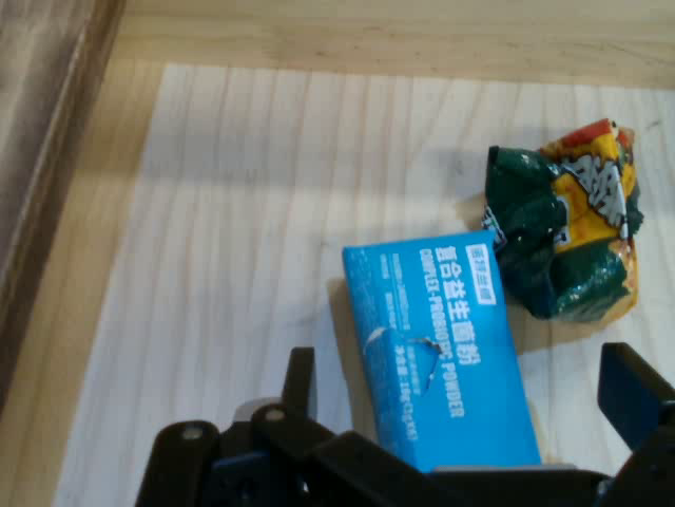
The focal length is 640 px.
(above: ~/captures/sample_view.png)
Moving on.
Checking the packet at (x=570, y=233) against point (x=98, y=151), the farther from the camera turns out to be point (x=98, y=151).
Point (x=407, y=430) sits 19.9 centimetres from the camera.
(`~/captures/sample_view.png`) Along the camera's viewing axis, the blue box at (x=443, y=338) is 20.9 centimetres out.
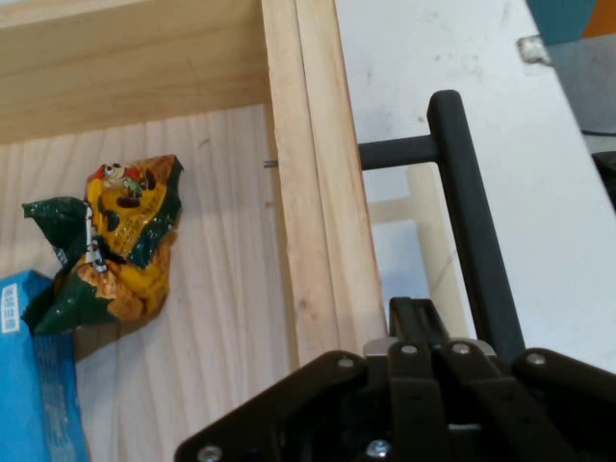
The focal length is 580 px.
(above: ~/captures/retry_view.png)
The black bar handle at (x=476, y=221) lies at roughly 24.5 centimetres from the camera.
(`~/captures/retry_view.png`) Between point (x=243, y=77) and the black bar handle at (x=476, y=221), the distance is 14.6 centimetres.
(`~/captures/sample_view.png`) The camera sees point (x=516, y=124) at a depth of 29.1 centimetres.
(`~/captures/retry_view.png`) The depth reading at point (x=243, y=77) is 31.1 centimetres.
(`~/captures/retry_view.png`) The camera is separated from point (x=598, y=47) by 96.8 centimetres.
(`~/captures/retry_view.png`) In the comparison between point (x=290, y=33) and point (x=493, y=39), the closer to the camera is point (x=290, y=33).
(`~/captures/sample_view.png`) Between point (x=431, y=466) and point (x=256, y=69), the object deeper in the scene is point (x=256, y=69).
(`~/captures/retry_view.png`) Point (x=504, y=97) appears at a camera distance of 33.5 centimetres.
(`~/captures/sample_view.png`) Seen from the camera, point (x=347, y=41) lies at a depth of 28.8 centimetres.
